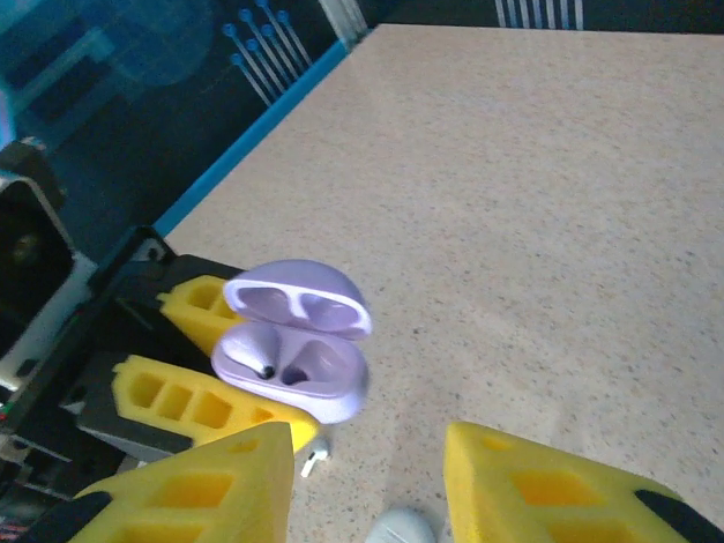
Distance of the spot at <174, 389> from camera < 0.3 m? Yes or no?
Yes.
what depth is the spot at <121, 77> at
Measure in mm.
652 mm.
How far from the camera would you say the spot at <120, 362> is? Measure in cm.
14 cm.
